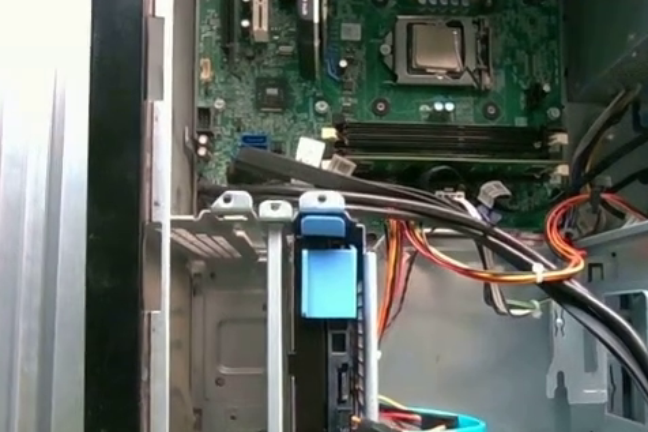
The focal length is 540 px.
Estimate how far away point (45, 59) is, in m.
0.358
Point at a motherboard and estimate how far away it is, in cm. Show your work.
Position in the image: (390, 68)
Edge pixels: (196, 93), (561, 93)
Apparent size = 561 - 196 = 365 px
Real size ≈ 24.4 cm
Distance from the camera = focal length * real size / apparent size = 540 * 24.4 / 365 = 36.1 cm
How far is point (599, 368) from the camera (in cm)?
31.3
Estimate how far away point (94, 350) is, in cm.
18.1
